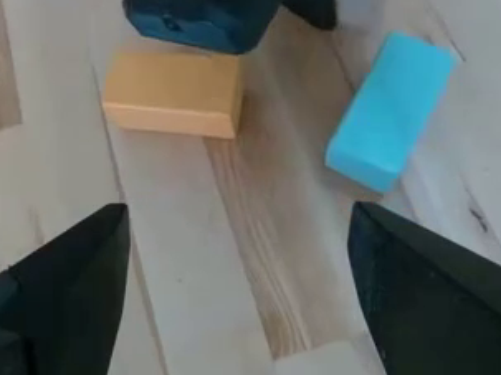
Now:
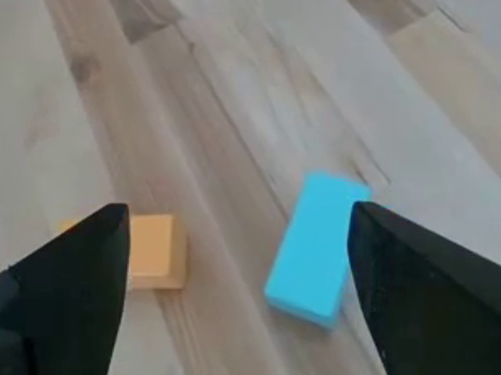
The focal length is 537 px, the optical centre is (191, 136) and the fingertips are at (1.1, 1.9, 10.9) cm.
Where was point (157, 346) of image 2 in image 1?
[201, 190]
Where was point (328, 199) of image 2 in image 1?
[412, 64]
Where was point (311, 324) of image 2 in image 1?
[365, 187]
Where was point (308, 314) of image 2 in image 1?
[368, 171]
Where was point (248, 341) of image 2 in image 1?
[297, 196]
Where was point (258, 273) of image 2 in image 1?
[315, 135]
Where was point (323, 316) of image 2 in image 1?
[386, 172]
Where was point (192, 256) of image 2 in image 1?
[246, 112]
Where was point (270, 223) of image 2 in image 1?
[335, 93]
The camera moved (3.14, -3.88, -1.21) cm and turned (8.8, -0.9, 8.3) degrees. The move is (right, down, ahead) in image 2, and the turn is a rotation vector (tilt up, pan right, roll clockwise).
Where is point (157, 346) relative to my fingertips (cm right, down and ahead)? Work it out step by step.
Match in image 1: (201, 190)
Lens distortion: small
Corrected for the turn = (201, 190) rotated by (-8.8, 0.9, -8.3) degrees = (224, 272)
Disparity in y = 272 - 346 = -74 px
Pixels from centre = 272 - 136 = 136 px
Depth = (focal length * move down - pixels from centre * move ahead) / disparity = (537 * (-3.88) - 136 * (-1.21)) / (-74) = (-2083.56 - (-164.56)) / (-74) = -1919 / (-74) = 25.9 cm
Right of the camera = (x - centre x) * depth / focal length = (157 - 191) * 25.9 / 537 = -1.6 cm
Down from the camera = (y - centre y) * depth / focal length = (346 - 136) * 25.9 / 537 = 10.1 cm
From the fingertips = (right, down, depth) - fingertips = (-1.6, 10.1, 25.9) - (1.1, 1.9, 10.9) = (-2.7, 8.2, 15.0) cm
Would the fingertips close on that exact spot? no
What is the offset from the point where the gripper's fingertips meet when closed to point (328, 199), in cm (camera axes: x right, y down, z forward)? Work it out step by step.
Match in image 1: (412, 64)
Lens distortion: small
Corrected for the turn = (412, 64) rotated by (-8.8, 0.9, -8.3) degrees = (412, 115)
Disparity in x = 412 - 328 = 84 px
Pixels from centre = 412 - 191 = 221 px
Depth = (focal length * move right - pixels from centre * move ahead) / disparity = (537 * 3.14 - 221 * (-1.21)) / 84 = (1686.18 - (-267.41)) / 84 = 1953.59 / 84 = 23.3 cm
Right of the camera = (x - centre x) * depth / focal length = (328 - 191) * 23.3 / 537 = 5.9 cm
Down from the camera = (y - centre y) * depth / focal length = (199 - 136) * 23.3 / 537 = 2.7 cm
From the fingertips = (right, down, depth) - fingertips = (5.9, 2.7, 23.3) - (1.1, 1.9, 10.9) = (4.8, 0.8, 12.4) cm
Would the fingertips close on that exact spot? no
